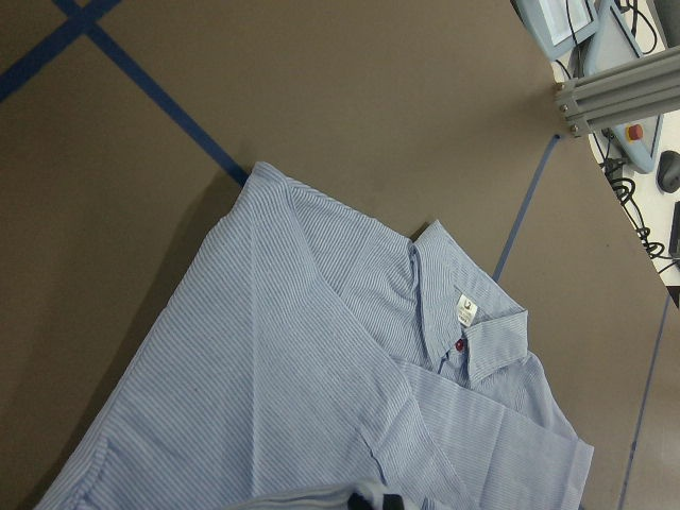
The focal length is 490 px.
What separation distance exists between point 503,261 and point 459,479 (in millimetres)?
221

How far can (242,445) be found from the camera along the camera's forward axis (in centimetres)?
31.9

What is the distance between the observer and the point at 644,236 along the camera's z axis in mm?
859

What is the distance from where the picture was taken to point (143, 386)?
29.0 cm

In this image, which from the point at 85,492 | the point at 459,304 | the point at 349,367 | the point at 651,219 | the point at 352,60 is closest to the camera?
the point at 85,492

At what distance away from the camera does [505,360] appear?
1.671 feet

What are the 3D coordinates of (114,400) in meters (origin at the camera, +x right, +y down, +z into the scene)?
(-0.128, 0.080, 0.279)

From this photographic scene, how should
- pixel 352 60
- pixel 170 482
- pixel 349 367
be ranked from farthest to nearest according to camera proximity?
1. pixel 352 60
2. pixel 349 367
3. pixel 170 482

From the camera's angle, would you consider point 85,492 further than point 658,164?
No

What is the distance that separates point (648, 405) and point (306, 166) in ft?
2.20

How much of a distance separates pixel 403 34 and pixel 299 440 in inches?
14.05

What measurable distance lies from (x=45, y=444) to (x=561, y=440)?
0.52 meters

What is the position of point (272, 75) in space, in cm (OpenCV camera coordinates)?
(-5.0, -13.2, 36.0)

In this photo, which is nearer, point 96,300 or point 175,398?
point 96,300

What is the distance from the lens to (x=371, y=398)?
1.229 ft

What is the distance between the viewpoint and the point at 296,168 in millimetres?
369

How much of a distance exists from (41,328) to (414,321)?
28.5cm

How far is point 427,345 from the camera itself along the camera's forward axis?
43.7 centimetres

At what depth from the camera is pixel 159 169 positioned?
30.4 cm

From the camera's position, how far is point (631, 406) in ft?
2.29

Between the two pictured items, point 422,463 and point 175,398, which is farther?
point 422,463

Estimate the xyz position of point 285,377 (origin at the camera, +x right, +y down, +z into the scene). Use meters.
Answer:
(-0.039, 0.084, 0.346)

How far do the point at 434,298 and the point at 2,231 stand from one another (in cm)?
32.7
